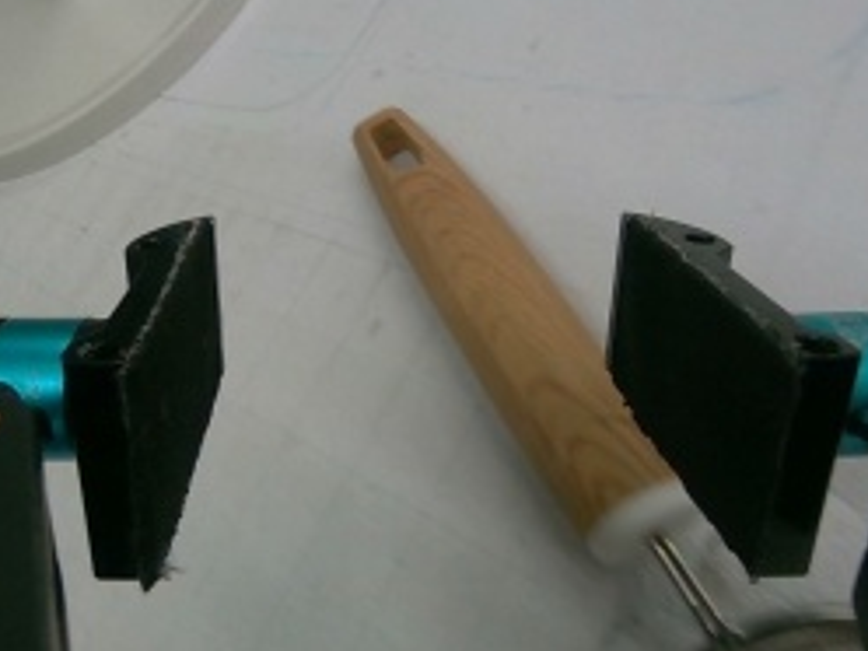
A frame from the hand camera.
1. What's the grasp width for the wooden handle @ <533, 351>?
2.2 centimeters.
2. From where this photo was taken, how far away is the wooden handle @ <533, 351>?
14.7 centimeters.
